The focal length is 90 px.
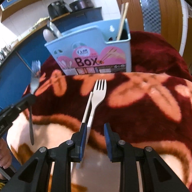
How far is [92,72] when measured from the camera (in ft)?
0.71

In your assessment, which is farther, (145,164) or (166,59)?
(166,59)

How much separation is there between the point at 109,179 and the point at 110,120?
94mm

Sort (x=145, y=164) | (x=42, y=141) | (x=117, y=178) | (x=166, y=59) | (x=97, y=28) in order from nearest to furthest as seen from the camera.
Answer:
(x=145, y=164) < (x=117, y=178) < (x=97, y=28) < (x=42, y=141) < (x=166, y=59)

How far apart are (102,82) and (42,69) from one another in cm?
32.5

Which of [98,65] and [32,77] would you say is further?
[98,65]

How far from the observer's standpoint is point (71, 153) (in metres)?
0.07

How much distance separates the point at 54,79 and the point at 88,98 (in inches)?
5.76

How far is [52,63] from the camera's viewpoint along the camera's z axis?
33.9 centimetres

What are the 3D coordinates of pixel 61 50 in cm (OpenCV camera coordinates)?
(-7.7, -10.4, 17.6)

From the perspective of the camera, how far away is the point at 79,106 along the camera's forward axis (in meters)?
0.17

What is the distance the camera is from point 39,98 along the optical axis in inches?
8.93

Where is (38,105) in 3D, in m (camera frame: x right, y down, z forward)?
(-0.159, 0.024, 0.213)

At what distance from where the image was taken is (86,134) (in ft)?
0.32

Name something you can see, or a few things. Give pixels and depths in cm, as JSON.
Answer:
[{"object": "spoon", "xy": [48, 34], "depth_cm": 14.4}, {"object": "box", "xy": [93, 50], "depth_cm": 16.2}, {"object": "white plastic fork", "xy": [98, 94], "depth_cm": 17.2}]

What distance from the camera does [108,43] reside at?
0.14m

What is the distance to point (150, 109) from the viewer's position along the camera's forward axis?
12.6 centimetres
